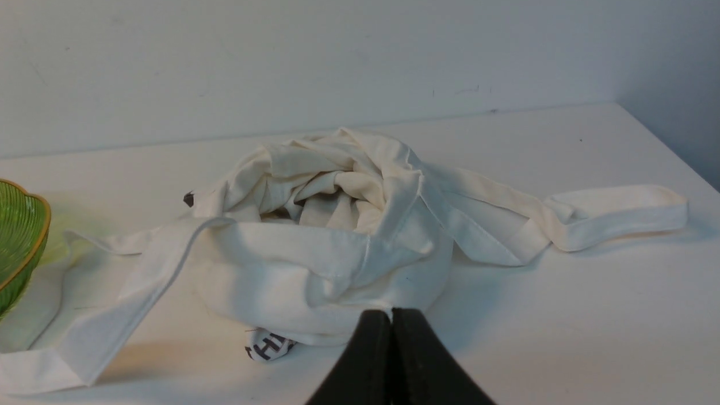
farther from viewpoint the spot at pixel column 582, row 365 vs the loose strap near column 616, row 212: The loose strap near column 616, row 212
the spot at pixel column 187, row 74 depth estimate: 0.535 m
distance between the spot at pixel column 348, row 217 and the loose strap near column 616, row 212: 0.195 m
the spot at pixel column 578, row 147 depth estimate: 0.498 m
